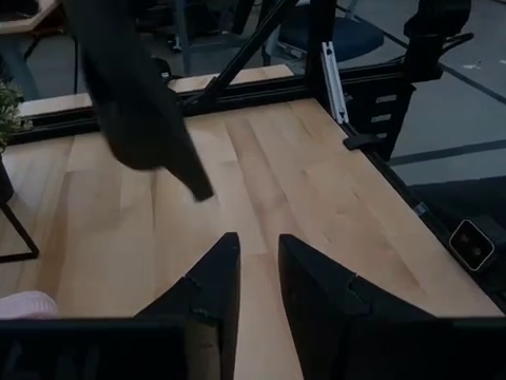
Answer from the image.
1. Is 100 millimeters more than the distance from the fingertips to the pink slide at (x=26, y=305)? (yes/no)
no
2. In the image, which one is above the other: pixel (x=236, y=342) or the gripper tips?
the gripper tips
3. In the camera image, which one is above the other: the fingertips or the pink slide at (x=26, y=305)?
the fingertips
